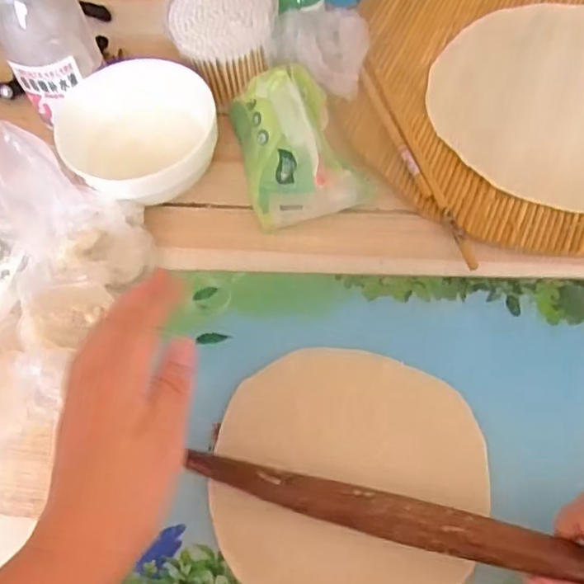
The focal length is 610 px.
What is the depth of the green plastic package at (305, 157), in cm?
49.0
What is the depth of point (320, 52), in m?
0.49
